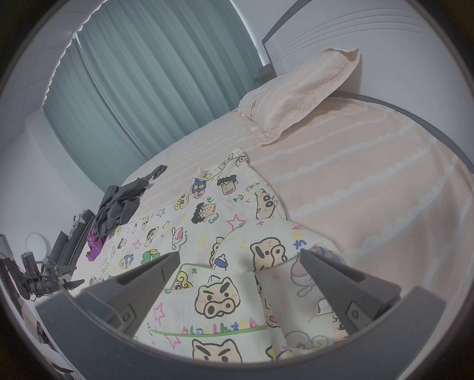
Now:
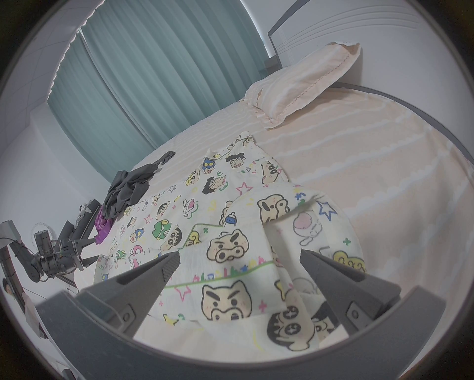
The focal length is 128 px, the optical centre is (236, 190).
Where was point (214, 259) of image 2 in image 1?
[202, 313]
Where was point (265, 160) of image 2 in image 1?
[259, 187]
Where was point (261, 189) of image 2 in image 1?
[255, 228]
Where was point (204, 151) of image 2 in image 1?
[195, 170]
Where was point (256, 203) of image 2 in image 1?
[249, 246]
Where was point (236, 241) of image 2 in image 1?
[226, 292]
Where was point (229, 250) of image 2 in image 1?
[218, 303]
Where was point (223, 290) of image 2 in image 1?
[213, 347]
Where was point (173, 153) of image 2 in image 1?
[165, 167]
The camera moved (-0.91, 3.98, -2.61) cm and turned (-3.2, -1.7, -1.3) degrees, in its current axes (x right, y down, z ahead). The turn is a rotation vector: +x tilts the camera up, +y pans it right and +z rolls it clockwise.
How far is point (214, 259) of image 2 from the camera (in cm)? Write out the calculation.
In image 1: (202, 313)
Lens distortion: too large to triangulate
Estimated depth ~ 13.0 cm
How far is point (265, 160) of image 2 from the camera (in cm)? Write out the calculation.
In image 1: (259, 187)
Lens distortion: small
With the camera's turn undone = (259, 187) rotated by (3.2, 1.7, 1.3) degrees = (263, 180)
Shift in y = 180 - 160 = 20 px
Pixels from centre = 180 - 190 = -10 px
Depth = (focal length * move down - pixels from centre * move ahead) / shift = (128 * 3.98 - (-10) * (-2.61)) / 20 = (509.44 - 26.1) / 20 = 483.34 / 20 = 24.2 cm
